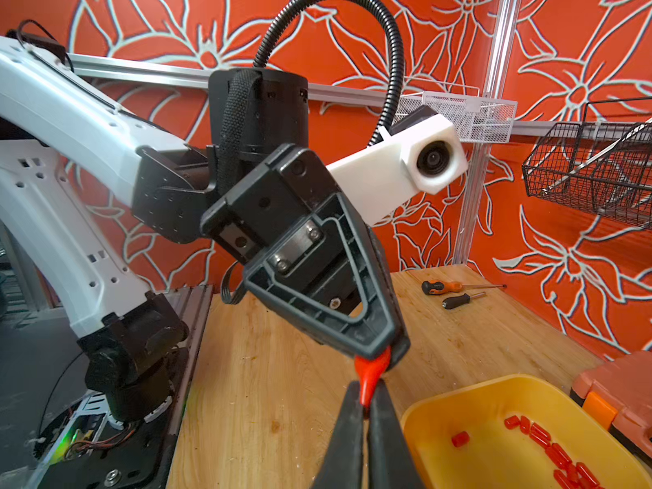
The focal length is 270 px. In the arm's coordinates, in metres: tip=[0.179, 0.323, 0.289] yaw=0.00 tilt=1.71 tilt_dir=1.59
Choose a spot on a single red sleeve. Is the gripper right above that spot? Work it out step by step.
Single red sleeve: at (368, 378)
Spot straight below the gripper: (369, 394)
Gap right in the picture ≈ -0.001 m
Gap up in the picture ≈ 0.000 m
Picture right, in the arm's axes = (cos(yaw), sin(yaw)) = (cos(0.00), sin(0.00)) = (1.000, 0.000)
Picture up, in the arm's axes = (-sin(yaw), cos(yaw)) = (0.000, 1.000)
Move = gap right · picture right + gap up · picture up = -0.001 · (1.000, 0.000) + 0.000 · (0.000, 1.000) = (-0.001, 0.000) m
Goal = tip + move = (0.179, 0.323) + (-0.001, 0.000) = (0.178, 0.323) m
Length of the move = √((-0.001)² + 0.000²) = 0.001 m
Lined up (within 0.02 m)? 0.001 < 0.02, so yes
